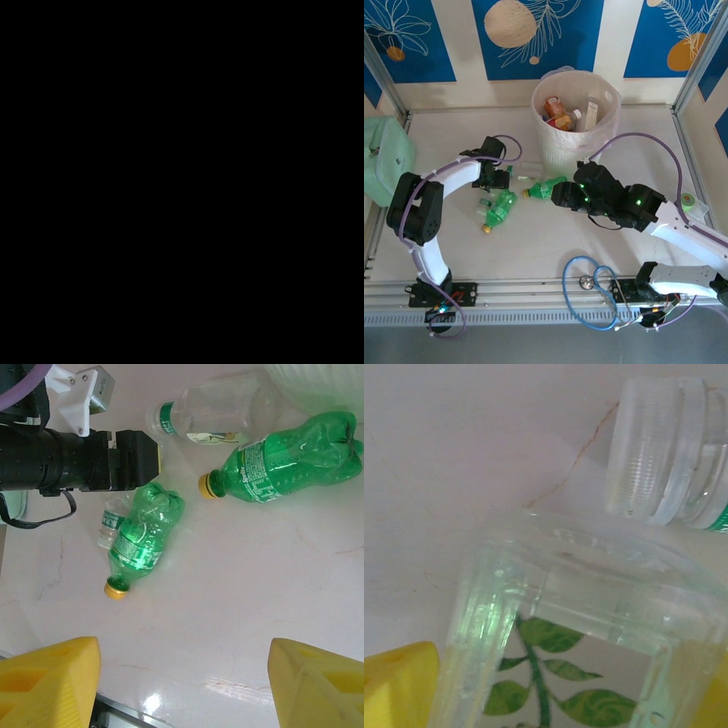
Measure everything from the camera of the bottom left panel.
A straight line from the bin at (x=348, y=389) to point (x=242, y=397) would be 0.095 m long.
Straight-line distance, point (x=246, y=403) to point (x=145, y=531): 0.171 m.
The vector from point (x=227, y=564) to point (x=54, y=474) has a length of 0.203 m.
